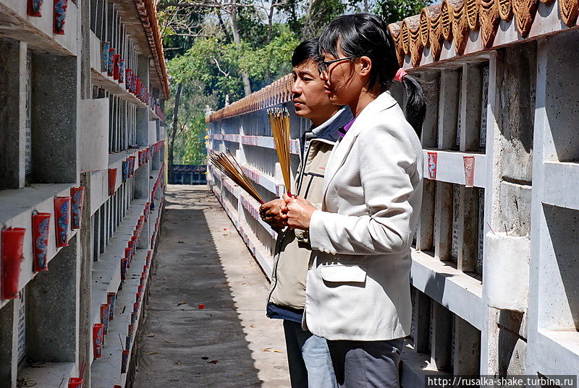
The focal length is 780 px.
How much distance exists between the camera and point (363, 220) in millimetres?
2406

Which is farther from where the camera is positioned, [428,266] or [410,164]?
[428,266]

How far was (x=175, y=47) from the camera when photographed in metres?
30.7

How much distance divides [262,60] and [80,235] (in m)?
20.8

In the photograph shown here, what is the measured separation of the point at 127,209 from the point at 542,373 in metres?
6.15

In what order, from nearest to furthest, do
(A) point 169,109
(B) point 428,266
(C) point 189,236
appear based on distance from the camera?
1. (B) point 428,266
2. (C) point 189,236
3. (A) point 169,109

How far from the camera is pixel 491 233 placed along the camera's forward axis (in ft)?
11.2

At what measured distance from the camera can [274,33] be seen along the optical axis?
95.8 feet

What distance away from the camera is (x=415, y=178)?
2.47 m

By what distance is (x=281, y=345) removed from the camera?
7.25 meters

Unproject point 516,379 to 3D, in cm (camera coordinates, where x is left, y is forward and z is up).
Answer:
(-96, 330, -79)

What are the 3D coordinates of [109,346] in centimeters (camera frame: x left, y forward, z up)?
(110, 478, -94)

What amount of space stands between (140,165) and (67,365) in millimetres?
5648

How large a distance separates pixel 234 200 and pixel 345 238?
15.2 m

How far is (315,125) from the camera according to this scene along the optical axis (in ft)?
11.3

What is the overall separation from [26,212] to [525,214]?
2.12 m

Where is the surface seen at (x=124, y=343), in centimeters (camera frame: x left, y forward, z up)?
(104, 490, -94)

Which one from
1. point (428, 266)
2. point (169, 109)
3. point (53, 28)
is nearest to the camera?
point (53, 28)

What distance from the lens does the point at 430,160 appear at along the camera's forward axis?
13.6 feet

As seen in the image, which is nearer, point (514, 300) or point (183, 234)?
point (514, 300)

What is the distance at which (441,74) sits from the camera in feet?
14.2

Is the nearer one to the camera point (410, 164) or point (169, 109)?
point (410, 164)

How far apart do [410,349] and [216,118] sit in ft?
57.1
